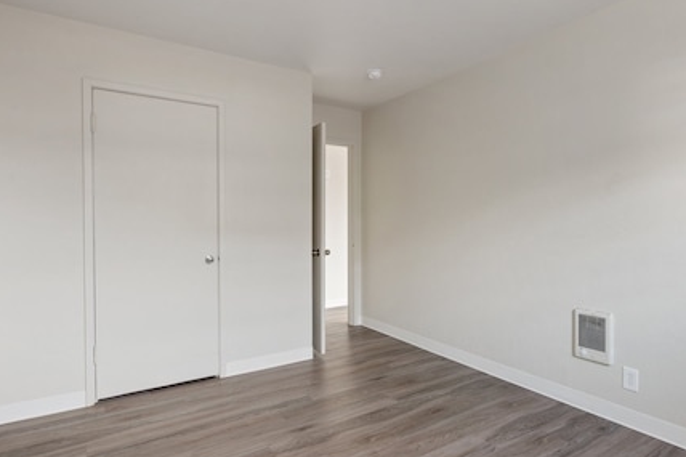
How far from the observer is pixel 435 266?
12.4ft

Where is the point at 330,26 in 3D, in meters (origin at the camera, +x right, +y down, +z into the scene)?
(-0.06, -1.39, 2.76)

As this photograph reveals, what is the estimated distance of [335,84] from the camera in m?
3.89

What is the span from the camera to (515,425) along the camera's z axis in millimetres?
2369

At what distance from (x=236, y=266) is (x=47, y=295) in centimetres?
121

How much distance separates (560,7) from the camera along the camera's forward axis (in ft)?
7.81

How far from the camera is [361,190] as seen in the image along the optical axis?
4.85m

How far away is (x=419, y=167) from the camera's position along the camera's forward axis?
157 inches

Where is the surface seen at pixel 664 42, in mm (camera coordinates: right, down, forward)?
(1833, -1057, 2089)

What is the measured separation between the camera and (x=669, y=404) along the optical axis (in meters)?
2.09

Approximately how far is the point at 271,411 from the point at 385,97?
10.5 feet

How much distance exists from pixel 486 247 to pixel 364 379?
4.82 feet

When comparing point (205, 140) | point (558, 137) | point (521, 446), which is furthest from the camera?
point (205, 140)

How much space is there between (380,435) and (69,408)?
2096mm

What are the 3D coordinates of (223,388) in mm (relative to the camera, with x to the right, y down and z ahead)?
(-880, 1215, 3108)

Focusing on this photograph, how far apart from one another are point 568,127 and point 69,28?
3.41 metres

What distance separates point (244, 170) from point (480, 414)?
2.57 meters

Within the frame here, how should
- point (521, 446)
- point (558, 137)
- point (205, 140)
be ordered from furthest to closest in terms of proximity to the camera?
point (205, 140), point (558, 137), point (521, 446)

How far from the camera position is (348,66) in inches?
135

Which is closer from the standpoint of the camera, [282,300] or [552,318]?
[552,318]

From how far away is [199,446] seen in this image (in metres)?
2.32

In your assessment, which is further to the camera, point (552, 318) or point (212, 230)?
point (212, 230)
